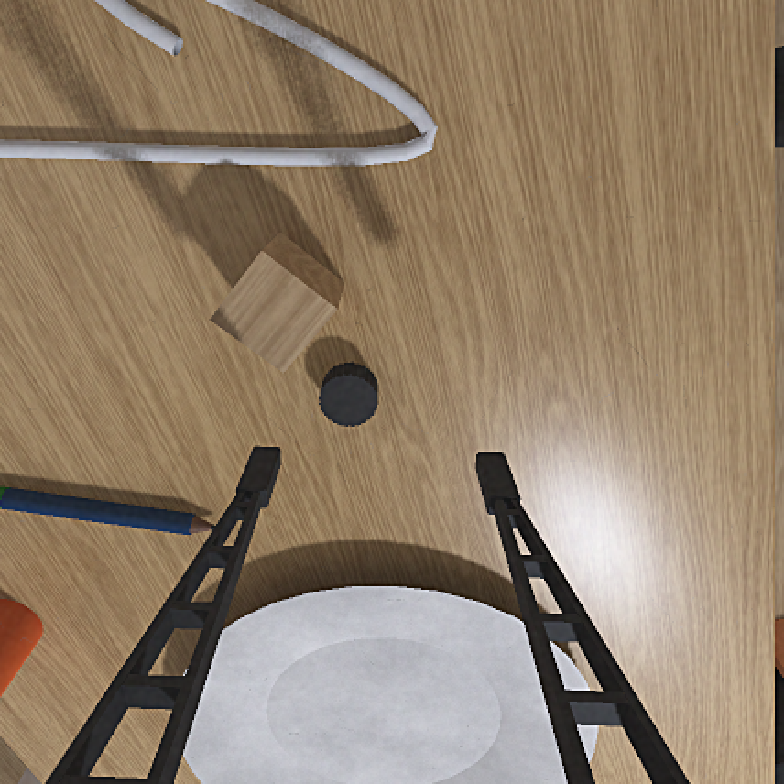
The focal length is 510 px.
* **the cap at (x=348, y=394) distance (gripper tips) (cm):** 5
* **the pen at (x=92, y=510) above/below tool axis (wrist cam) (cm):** down 7
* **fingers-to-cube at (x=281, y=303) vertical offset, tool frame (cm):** up 5
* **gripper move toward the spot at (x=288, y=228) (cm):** left 4; up 7; forward 6
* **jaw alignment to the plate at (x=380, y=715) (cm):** right 0; down 24
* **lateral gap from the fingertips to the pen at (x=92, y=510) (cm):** left 15
